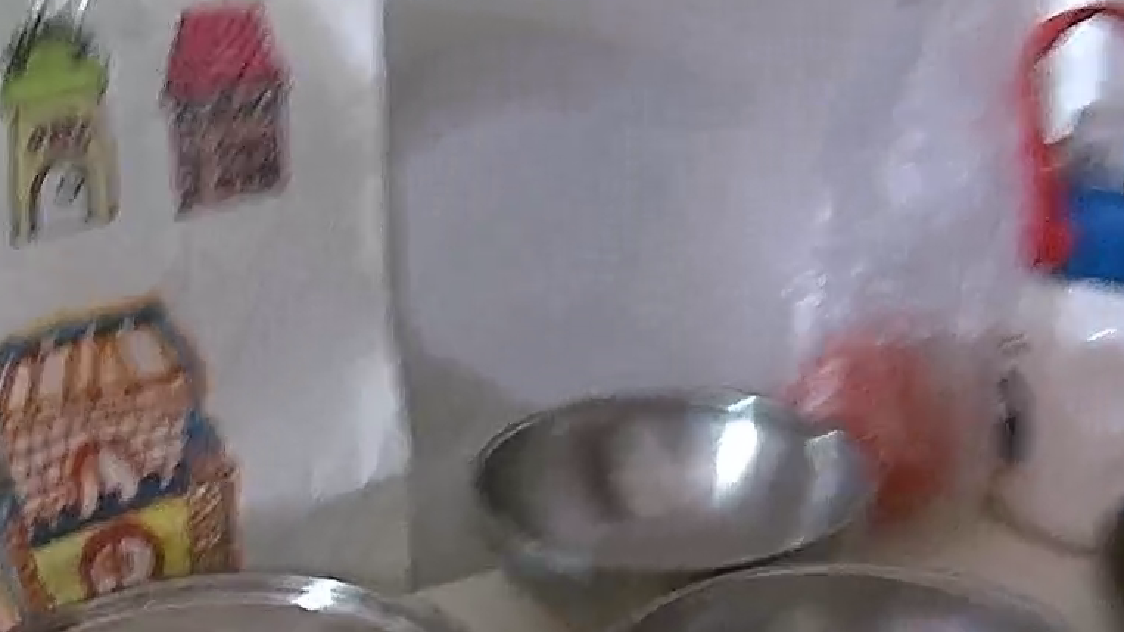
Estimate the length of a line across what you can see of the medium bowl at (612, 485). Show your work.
Physical size ~ 12.7 cm
Edges: (476, 489), (869, 489)
Size in the image = 869 - 476 = 393 px
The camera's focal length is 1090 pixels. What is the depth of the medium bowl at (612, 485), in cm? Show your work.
Distance = focal length * physical size / size in the image = 1090 * 12.7 / 393 = 35.2 cm
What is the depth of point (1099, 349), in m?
0.327
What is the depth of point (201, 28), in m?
0.307
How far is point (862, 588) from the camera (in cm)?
26.3
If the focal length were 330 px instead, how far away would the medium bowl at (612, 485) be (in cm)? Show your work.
Distance = focal length * physical size / size in the image = 330 * 12.7 / 393 = 10.7 cm
